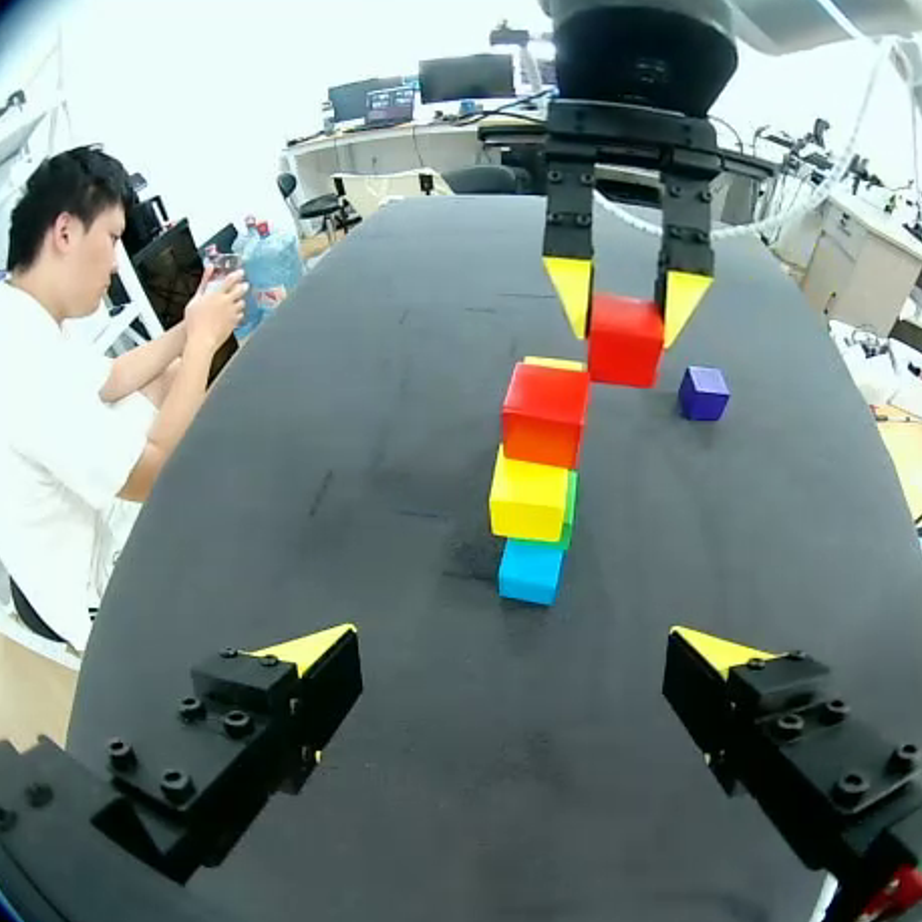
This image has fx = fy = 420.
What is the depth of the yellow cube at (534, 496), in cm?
16.8
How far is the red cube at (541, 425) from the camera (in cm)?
17.2
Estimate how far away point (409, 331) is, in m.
0.38
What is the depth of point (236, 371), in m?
0.36
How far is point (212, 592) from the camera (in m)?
0.23
